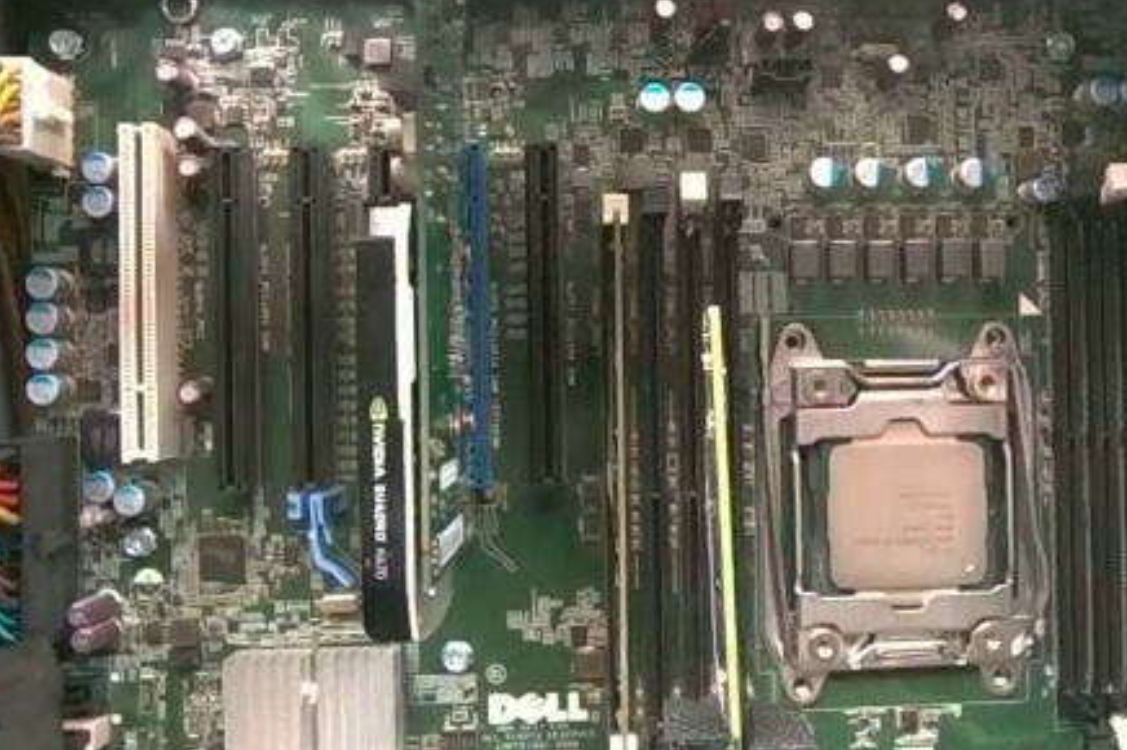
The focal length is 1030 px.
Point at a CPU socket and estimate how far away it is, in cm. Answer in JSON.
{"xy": [898, 503], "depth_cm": 27.4}
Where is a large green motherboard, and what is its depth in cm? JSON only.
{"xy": [831, 166], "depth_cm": 27.3}
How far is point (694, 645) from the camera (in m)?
0.27
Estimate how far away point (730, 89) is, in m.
0.28
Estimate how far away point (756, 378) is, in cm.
27.9
